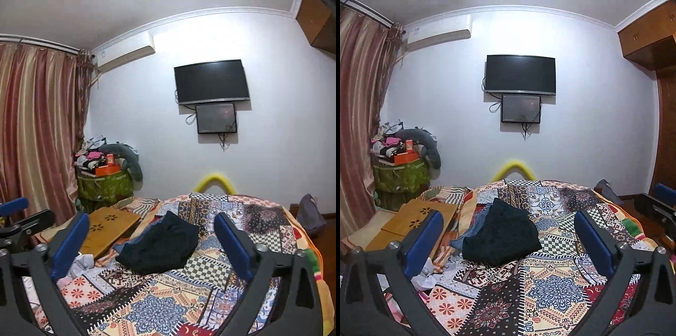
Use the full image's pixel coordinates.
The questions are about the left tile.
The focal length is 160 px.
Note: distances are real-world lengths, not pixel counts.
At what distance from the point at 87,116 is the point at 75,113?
0.25 m

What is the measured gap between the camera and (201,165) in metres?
1.67

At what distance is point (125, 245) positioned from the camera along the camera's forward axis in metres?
0.58

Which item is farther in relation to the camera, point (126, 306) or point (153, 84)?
point (153, 84)

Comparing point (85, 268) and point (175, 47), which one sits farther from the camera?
point (175, 47)

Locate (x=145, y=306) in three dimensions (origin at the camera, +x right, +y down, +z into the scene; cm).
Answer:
(-4.0, 30.4, 25.0)

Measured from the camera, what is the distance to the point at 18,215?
95.2 cm

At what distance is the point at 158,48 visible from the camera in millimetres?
1540

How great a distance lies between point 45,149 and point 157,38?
1866 mm

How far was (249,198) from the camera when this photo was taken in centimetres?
88.7

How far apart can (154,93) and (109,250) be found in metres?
1.62

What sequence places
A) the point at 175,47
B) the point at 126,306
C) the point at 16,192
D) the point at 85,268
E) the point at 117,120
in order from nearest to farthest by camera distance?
the point at 126,306 < the point at 85,268 < the point at 16,192 < the point at 175,47 < the point at 117,120

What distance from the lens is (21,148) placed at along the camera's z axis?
3.517ft

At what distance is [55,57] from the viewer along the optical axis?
133.1cm

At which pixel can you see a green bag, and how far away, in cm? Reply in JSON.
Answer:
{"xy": [103, 187], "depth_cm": 160.6}

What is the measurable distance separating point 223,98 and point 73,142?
5.994 feet

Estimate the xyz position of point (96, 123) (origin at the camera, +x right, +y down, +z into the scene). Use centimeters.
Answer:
(-100.3, -63.9, 206.7)

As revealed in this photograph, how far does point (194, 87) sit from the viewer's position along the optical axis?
4.775 feet

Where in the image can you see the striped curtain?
(13, 129)
